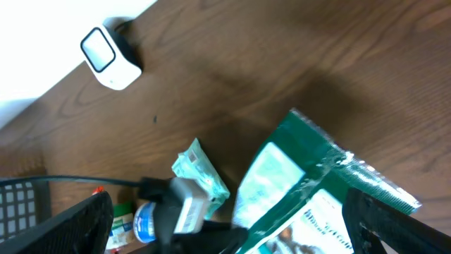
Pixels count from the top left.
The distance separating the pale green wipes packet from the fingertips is 33.7 cm.
